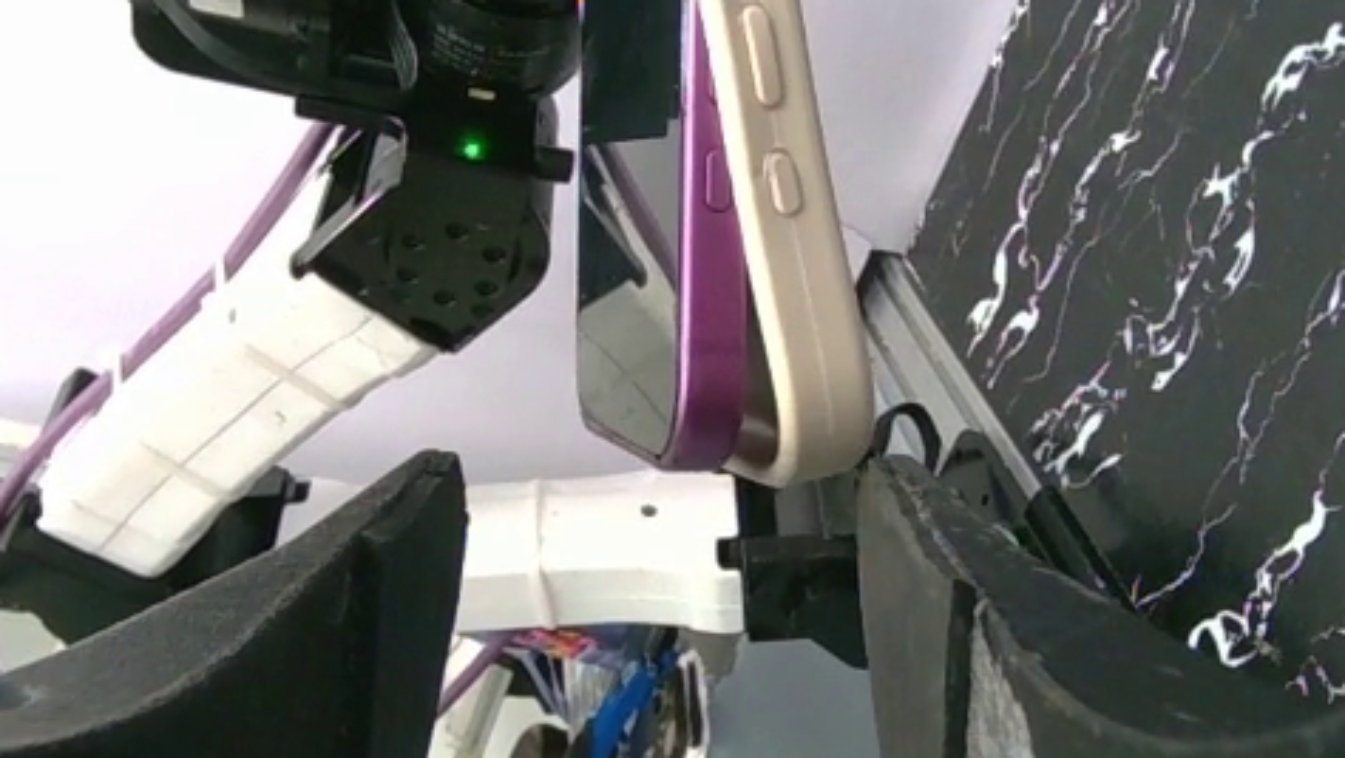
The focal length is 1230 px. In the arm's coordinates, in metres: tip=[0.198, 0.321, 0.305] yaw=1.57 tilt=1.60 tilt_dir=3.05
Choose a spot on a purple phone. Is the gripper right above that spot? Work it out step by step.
Purple phone: pixel (699, 305)
Going straight down, the gripper lands: right of the image
Offset right in the image ≈ 0.024 m (as if seen from straight overhead; perspective puts the point's pixel left of the landing spot)
Offset up in the image ≈ 0.005 m
Image right, in the arm's axes = (cos(yaw), sin(yaw)) = (cos(1.57), sin(1.57)) = (0.001, 1.000)
Image up, in the arm's axes = (-sin(yaw), cos(yaw)) = (-1.000, 0.001)
Move = offset right × image right + offset up × image up = 0.024 × (0.001, 1.000) + 0.005 × (-1.000, 0.001) = (-0.005, 0.024) m
Goal = tip + move = (0.198, 0.321) + (-0.005, 0.024) = (0.193, 0.345) m
Distance to move = √((-0.005)² + 0.024²) = 0.025 m
Lined up (within 0.02 m)? 0.025 ≥ 0.02, so no
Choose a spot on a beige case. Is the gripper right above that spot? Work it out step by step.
Beige case: pixel (764, 123)
Going straight down, the gripper lands: right of the image
Offset right in the image ≈ 0.041 m (as if seen from straight overhead; perspective puts the point's pixel left of the landing spot)
Offset up in the image ≈ 0.018 m
Image right, in the arm's axes = (cos(yaw), sin(yaw)) = (cos(1.57), sin(1.57)) = (0.001, 1.000)
Image up, in the arm's axes = (-sin(yaw), cos(yaw)) = (-1.000, 0.001)
Move = offset right × image right + offset up × image up = 0.041 × (0.001, 1.000) + 0.018 × (-1.000, 0.001) = (-0.018, 0.041) m
Goal = tip + move = (0.198, 0.321) + (-0.018, 0.041) = (0.180, 0.362) m
Distance to move = √((-0.018)² + 0.041²) = 0.045 m
Lined up (within 0.02 m)? 0.045 ≥ 0.02, so no
